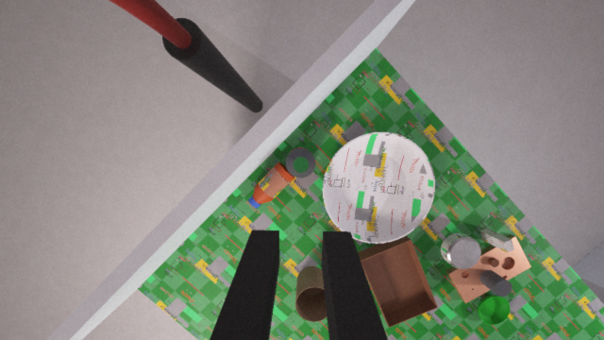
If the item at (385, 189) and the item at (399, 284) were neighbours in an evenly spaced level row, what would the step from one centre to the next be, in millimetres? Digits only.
249
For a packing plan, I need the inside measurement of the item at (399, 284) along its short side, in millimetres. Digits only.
130
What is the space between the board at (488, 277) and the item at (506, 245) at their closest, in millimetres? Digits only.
21
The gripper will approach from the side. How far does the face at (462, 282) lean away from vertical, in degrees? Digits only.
89
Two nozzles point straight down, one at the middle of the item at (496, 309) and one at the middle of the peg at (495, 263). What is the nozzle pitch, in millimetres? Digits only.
139
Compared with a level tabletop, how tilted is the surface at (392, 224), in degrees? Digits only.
24
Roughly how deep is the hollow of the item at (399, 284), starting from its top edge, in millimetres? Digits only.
37
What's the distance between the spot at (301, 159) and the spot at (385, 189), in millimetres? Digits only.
262
